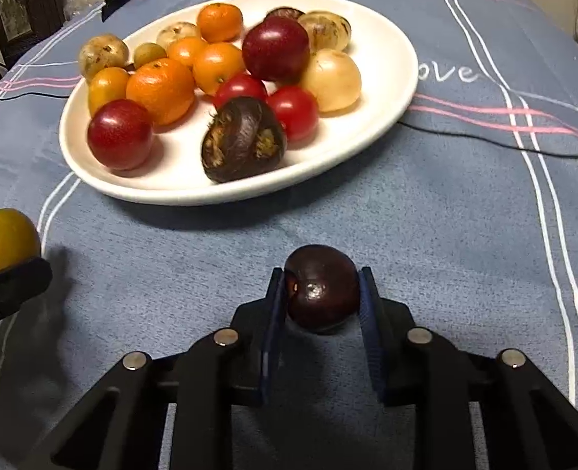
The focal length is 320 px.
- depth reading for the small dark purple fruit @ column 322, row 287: 10.9cm
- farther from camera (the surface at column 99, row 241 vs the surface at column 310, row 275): the surface at column 99, row 241
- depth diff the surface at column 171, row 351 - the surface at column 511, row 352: 5.7cm
